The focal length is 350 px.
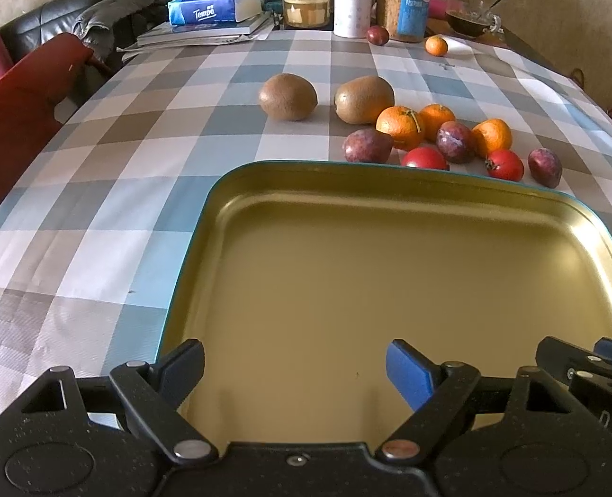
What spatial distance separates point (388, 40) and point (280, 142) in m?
0.39

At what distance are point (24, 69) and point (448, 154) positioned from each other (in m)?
0.63

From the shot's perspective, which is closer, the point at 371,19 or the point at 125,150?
the point at 125,150

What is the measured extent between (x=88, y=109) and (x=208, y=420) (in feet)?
1.49

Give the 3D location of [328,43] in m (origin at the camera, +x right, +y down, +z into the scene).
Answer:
(0.038, -0.341, 0.519)

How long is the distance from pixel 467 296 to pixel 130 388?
0.20 metres

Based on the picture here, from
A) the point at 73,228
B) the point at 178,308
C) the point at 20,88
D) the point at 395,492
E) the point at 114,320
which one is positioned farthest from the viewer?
the point at 20,88

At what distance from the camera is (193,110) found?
0.37 meters

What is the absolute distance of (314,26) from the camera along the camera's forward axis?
0.57 m

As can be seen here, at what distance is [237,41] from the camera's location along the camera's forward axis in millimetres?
528

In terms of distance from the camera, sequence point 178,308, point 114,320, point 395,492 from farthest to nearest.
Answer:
point 114,320 > point 178,308 > point 395,492

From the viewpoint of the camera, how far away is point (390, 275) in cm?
22.0

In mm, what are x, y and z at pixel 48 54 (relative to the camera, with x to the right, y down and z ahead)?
(-447, -349, 426)

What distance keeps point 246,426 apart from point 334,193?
16.8cm

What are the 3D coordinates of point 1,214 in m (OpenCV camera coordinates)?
(-0.324, -0.041, 0.271)

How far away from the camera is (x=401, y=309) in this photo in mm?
205

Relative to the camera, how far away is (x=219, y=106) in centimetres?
37.2

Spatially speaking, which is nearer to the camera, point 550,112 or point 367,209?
point 367,209

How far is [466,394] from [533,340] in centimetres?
15.8

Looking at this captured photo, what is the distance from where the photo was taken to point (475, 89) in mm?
426

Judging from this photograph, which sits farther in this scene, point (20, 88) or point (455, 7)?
point (455, 7)

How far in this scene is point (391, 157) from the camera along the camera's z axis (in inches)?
11.79

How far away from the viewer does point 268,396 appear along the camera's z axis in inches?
6.75
